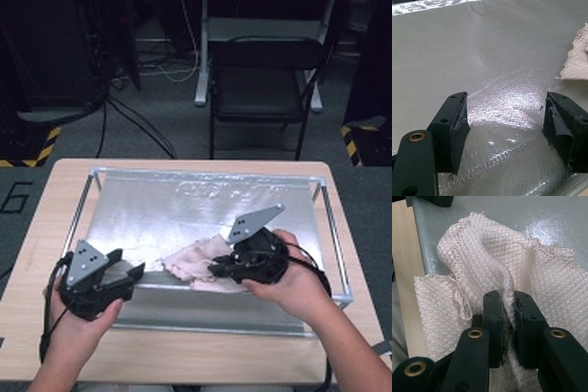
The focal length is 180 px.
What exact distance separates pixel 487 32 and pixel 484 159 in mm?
208

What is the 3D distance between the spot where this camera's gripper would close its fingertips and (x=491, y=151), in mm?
34

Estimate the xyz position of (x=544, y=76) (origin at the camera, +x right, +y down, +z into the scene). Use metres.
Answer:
(0.062, -0.025, 0.200)

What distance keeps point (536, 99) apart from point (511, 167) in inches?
3.31

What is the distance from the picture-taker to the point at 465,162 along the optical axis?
11.5 cm

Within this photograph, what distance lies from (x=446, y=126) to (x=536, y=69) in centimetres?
16.0

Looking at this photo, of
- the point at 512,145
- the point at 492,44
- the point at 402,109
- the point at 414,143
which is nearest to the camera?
the point at 414,143

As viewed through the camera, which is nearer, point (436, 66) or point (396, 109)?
point (396, 109)

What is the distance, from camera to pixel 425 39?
256 millimetres

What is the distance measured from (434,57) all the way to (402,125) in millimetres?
104

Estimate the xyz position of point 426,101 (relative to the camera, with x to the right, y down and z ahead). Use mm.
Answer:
(-63, 4, 178)

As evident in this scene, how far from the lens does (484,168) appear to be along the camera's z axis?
110mm

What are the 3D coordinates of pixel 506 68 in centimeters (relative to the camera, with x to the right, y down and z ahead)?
(2.0, -3.6, 21.2)

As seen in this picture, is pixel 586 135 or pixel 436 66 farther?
pixel 436 66

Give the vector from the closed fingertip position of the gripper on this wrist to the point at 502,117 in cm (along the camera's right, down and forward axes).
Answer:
(0.1, 1.0, 4.8)

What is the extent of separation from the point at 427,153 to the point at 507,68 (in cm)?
16.6

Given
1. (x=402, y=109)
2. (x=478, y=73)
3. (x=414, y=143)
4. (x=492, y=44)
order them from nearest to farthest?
(x=414, y=143) → (x=402, y=109) → (x=478, y=73) → (x=492, y=44)

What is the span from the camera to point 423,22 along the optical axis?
288 mm

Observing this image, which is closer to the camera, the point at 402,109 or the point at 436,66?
the point at 402,109

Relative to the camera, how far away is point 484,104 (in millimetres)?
172

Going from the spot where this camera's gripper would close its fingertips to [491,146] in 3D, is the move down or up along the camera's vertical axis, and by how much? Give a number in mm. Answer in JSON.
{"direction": "down", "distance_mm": 28}

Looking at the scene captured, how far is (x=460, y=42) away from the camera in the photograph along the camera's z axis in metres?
0.252

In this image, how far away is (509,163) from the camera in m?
0.114

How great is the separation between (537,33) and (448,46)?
13.6cm

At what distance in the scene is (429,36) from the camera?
0.859 ft

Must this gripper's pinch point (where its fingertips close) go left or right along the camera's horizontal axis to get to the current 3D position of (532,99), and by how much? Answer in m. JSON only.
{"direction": "right", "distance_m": 0.032}

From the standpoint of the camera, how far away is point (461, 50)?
23.9 cm
